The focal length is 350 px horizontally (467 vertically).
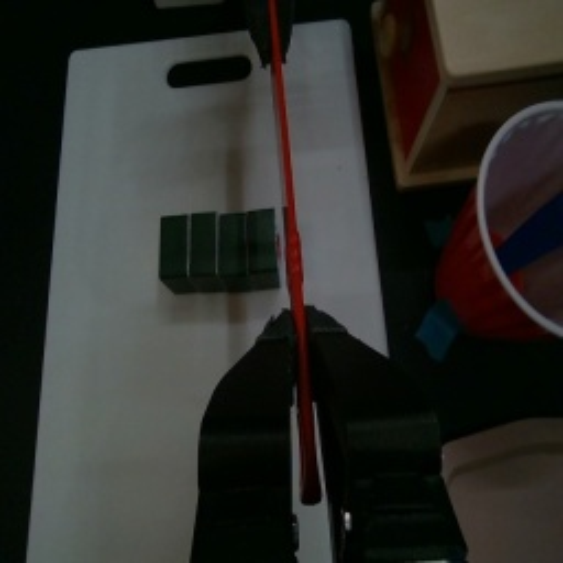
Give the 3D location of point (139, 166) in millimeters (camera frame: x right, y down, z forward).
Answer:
(-128, -77, 304)

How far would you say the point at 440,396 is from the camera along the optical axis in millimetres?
253

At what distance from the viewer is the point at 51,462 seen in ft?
0.842

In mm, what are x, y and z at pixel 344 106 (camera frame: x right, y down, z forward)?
(54, -117, 304)

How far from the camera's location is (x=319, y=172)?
0.294 meters

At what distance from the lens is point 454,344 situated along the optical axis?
0.850ft

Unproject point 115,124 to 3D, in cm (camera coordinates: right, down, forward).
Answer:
(-15.5, -10.9, 31.4)

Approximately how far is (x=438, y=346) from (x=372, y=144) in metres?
0.137

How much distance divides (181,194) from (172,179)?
1.4 cm

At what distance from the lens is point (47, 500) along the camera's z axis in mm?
252

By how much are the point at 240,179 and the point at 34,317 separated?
0.627 feet

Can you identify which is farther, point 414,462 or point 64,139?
point 64,139

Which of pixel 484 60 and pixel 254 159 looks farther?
pixel 254 159

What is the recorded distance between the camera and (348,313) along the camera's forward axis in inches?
10.58

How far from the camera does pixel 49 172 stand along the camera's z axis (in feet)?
1.006

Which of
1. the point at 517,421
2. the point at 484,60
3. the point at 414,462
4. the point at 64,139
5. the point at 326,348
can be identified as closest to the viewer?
the point at 414,462

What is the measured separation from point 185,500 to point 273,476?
209mm

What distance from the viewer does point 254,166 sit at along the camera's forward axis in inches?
11.75

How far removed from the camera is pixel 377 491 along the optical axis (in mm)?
70

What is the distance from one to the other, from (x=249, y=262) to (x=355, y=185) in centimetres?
11.0

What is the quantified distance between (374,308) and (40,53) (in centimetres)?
36.5

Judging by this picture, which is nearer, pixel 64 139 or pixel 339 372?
pixel 339 372

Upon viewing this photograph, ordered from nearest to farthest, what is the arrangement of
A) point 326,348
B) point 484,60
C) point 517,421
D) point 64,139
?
point 326,348 → point 484,60 → point 517,421 → point 64,139
